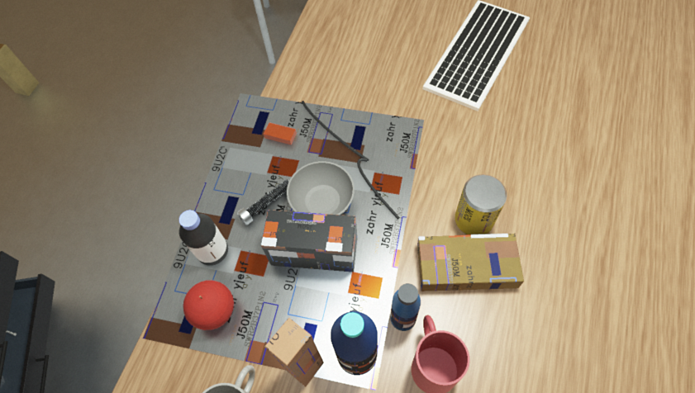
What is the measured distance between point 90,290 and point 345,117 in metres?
1.337

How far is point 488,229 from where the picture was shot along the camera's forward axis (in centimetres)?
92.1

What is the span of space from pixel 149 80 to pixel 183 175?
1.876 feet

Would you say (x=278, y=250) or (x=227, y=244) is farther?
(x=227, y=244)

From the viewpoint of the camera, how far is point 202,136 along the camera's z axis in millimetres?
2178

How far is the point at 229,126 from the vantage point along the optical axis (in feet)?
3.561

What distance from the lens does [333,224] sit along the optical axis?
2.817ft

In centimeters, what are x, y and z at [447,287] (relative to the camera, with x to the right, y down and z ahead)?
(17.4, 15.9, 87.9)

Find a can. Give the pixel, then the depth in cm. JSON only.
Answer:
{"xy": [480, 205], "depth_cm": 84.8}

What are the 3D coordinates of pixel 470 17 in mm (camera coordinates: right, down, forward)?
(290, -421, 1187)

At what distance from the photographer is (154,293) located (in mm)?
1853

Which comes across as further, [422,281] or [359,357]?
[422,281]

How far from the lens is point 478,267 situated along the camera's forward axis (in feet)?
2.856

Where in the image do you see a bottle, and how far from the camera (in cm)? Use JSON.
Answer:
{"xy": [202, 238], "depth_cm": 84.9}

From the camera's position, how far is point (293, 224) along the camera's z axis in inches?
33.91

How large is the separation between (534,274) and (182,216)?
0.618 m

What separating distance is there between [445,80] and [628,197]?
0.433 m

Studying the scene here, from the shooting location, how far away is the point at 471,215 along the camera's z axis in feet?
2.866
